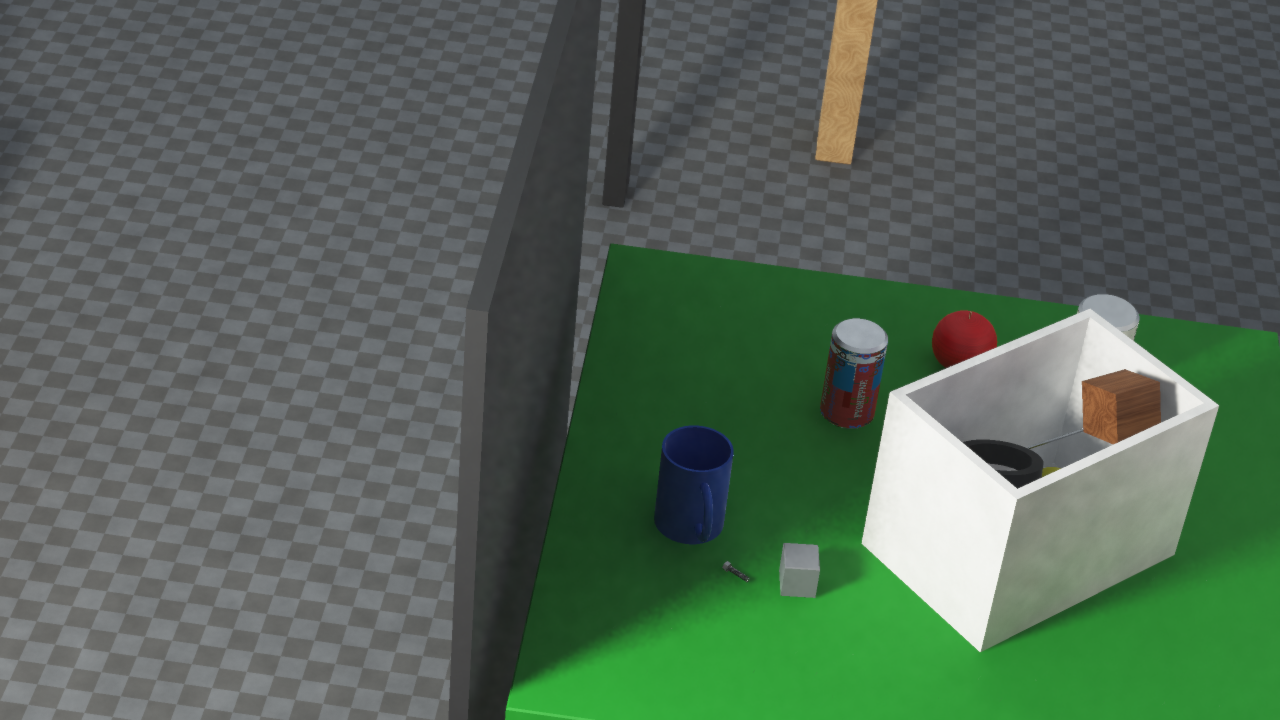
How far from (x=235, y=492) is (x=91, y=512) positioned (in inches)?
8.73

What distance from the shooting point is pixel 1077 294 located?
4.289 meters

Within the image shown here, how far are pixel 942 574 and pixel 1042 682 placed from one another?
0.156 metres

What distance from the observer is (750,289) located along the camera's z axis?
9.906ft

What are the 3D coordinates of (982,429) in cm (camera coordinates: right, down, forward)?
(38.6, 7.8, 265.1)

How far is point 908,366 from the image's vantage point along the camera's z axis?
2.919m

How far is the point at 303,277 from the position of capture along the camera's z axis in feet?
13.587

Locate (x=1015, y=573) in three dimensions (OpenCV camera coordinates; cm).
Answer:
(39.6, 22.5, 248.2)

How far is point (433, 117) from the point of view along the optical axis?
180.42 inches

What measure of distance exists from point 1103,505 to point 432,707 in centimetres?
120.9

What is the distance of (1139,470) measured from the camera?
99.21 inches

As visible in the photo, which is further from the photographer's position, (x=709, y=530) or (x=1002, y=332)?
(x=1002, y=332)

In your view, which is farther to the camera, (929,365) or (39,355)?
(39,355)

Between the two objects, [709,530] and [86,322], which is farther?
[86,322]

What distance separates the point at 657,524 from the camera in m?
2.644

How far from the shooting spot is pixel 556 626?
8.240 feet

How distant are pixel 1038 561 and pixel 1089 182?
2211 mm
